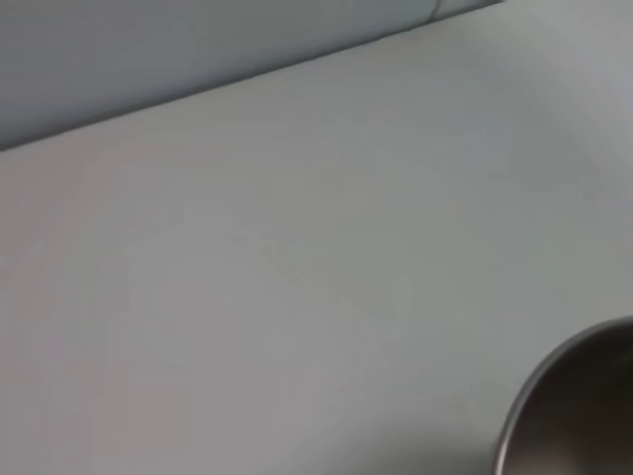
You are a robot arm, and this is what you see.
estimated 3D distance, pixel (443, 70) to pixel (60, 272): 30.2 cm
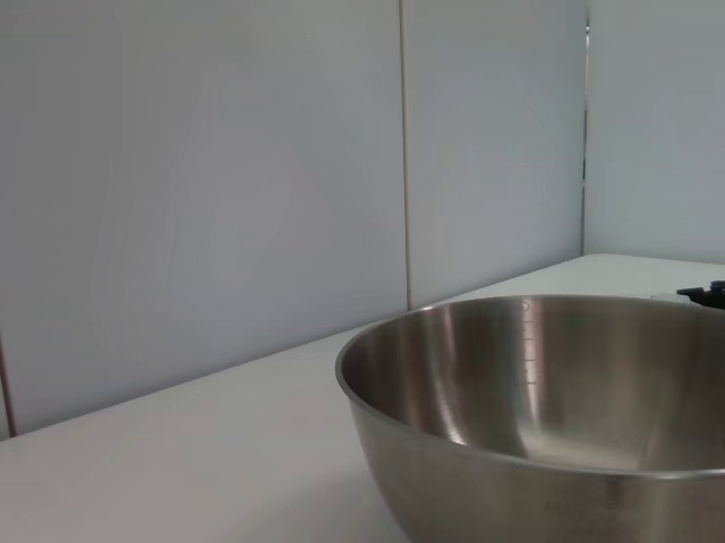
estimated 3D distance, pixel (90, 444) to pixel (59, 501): 7.1 cm
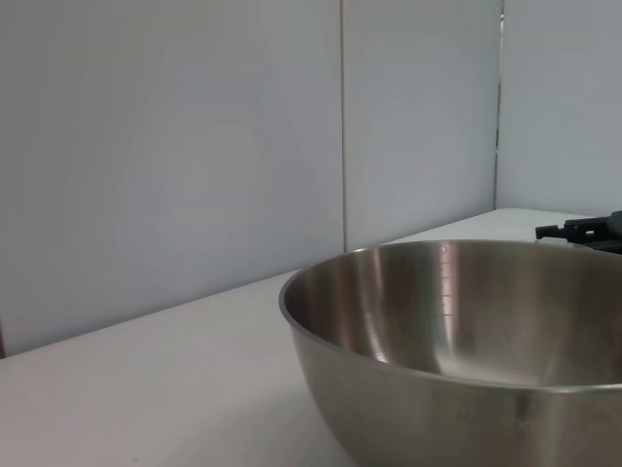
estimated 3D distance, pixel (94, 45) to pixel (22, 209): 14.2 cm
